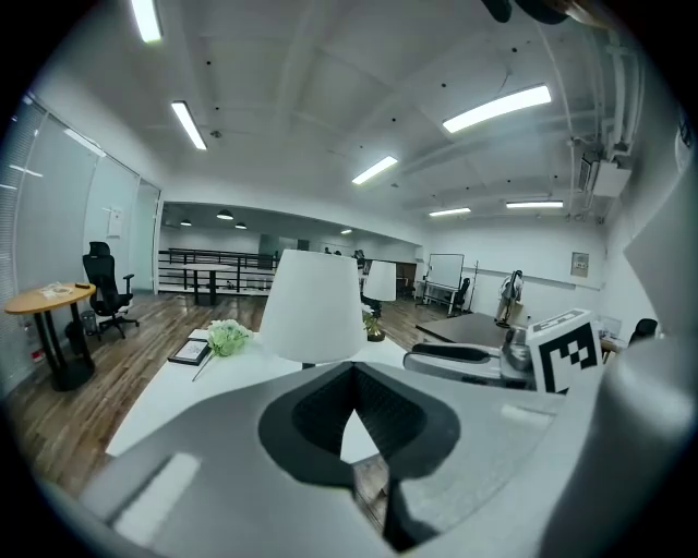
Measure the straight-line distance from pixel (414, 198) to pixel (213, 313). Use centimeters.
Estimated: 563.5 centimeters.
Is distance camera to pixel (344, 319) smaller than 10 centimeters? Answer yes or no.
No
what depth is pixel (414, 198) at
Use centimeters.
Pixel (414, 198) sits about 446.6 centimeters away.
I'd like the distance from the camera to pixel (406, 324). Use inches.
Approximately 122.5 inches.
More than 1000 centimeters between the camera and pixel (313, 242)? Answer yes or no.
No
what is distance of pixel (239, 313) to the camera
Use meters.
The camera is 2.512 meters from pixel (239, 313).
